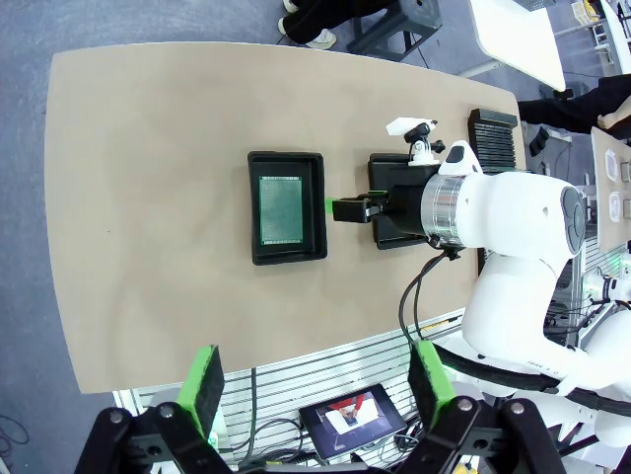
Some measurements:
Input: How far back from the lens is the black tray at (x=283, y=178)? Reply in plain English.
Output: The black tray at (x=283, y=178) lies at roughly 0.628 meters from the camera.
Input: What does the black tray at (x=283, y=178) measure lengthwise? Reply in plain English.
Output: The physical length of the black tray at (x=283, y=178) comes to roughly 0.191 meters.
